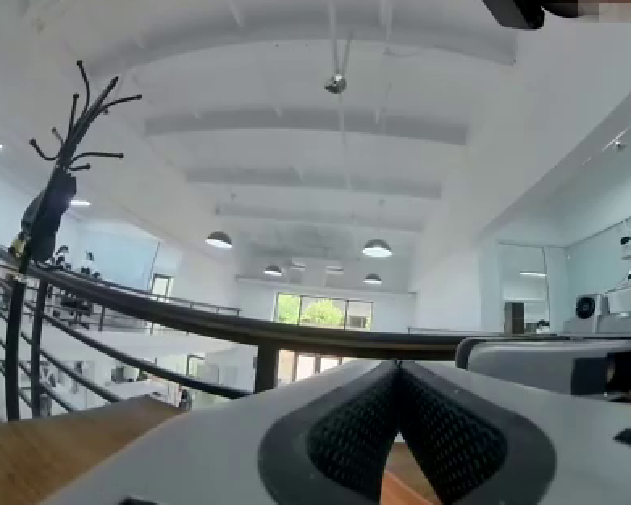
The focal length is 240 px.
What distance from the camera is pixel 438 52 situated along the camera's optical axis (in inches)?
83.09

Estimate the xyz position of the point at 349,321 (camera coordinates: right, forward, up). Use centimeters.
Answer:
(99.5, 755.5, -218.9)

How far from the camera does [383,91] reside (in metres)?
3.05

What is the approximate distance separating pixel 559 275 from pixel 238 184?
7362 millimetres

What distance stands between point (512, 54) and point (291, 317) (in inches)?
322.45

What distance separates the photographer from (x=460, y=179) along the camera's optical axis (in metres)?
3.98

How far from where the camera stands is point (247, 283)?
8336 millimetres

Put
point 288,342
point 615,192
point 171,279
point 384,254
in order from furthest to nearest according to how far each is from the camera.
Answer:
1. point 171,279
2. point 384,254
3. point 615,192
4. point 288,342

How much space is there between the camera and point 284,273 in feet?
26.95

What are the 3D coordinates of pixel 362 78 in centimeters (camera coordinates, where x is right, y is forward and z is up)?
(50.5, 294.6, 243.1)

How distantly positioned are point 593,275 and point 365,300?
241.16 inches

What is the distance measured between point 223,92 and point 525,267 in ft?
20.60

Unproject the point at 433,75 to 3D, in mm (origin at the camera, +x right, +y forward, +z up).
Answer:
(1402, 2542, 2410)

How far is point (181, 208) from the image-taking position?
6.78m

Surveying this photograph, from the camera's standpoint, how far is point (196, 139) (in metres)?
4.98

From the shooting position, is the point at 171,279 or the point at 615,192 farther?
the point at 171,279

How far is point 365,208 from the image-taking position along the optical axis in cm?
622.0

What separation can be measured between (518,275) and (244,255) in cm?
791.4

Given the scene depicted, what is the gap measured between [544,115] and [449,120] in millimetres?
1952

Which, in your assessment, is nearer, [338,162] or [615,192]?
[615,192]

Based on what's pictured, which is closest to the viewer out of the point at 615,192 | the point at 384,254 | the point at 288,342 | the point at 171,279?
the point at 288,342

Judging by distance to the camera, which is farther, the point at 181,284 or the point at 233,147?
the point at 181,284

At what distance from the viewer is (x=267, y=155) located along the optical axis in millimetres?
5224
